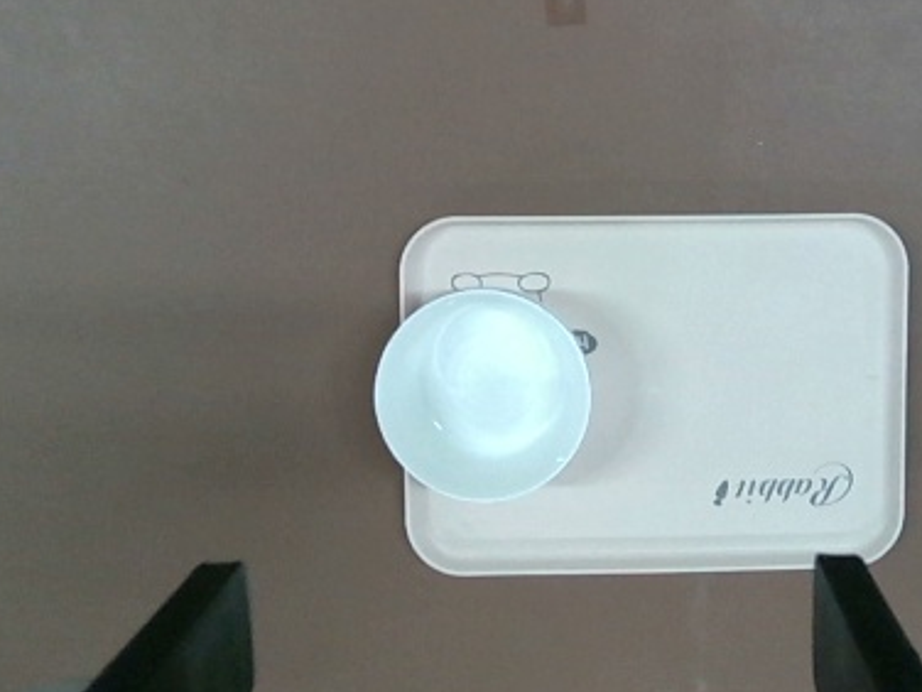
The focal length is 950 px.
Is the tray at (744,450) left or right of the gripper, and by how much in centimeters?
Answer: 10.1 to the right
How far in the gripper's pointing direction does the tray lie beyond the fingertips in centimeters? Digits only.
Answer: 41.4
